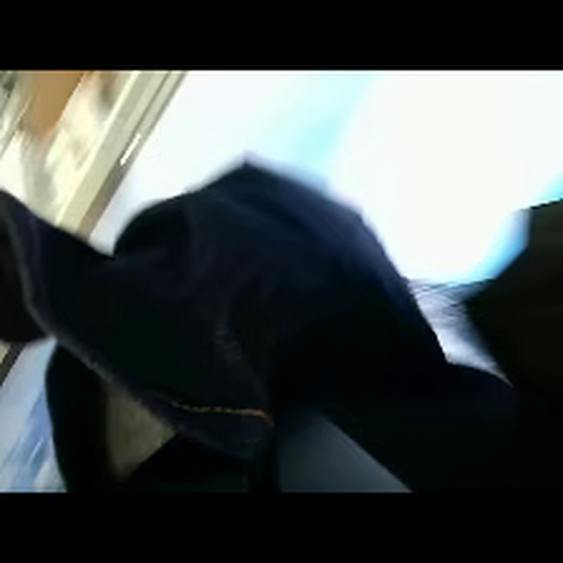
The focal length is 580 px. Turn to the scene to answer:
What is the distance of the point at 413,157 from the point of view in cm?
44.4

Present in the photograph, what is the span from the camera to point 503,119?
393mm

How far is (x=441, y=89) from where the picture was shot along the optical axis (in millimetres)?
433

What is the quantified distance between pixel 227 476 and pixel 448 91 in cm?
40.6

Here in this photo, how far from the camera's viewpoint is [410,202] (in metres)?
0.440

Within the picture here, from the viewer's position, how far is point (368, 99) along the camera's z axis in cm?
48.5

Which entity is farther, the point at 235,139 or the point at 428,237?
the point at 235,139

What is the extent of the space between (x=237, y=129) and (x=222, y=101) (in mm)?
52

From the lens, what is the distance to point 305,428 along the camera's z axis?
127 mm

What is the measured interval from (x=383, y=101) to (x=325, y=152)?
0.214 ft

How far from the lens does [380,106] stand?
0.474 meters

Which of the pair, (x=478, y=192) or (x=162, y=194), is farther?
(x=162, y=194)

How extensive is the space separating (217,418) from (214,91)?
23.42 inches

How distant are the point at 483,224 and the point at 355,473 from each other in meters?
0.333

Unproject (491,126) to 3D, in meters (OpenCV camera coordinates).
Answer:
(0.171, -0.129, 0.399)

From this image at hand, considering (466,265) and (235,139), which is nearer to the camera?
(466,265)

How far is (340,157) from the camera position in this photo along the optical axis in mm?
499

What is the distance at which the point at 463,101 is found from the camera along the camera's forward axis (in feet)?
1.371

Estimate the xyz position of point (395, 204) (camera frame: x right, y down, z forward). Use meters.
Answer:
(0.118, -0.084, 0.450)

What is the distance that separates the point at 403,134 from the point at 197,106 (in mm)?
308

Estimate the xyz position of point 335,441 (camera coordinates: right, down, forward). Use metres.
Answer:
(0.019, 0.027, 0.121)
